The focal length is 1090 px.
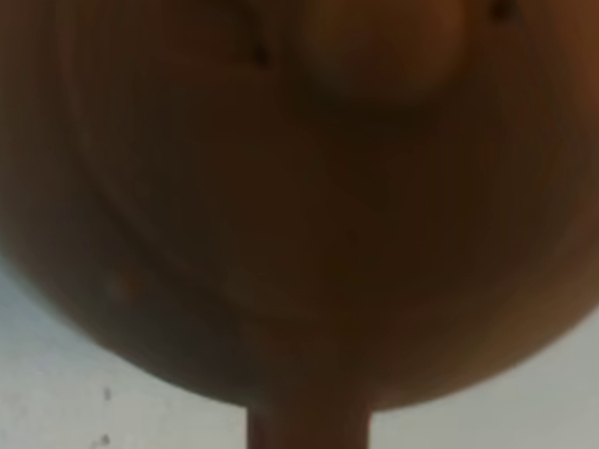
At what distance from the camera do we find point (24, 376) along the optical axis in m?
0.171

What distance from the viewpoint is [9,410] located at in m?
0.171

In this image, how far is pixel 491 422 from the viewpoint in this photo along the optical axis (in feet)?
0.598

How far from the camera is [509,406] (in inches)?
7.17
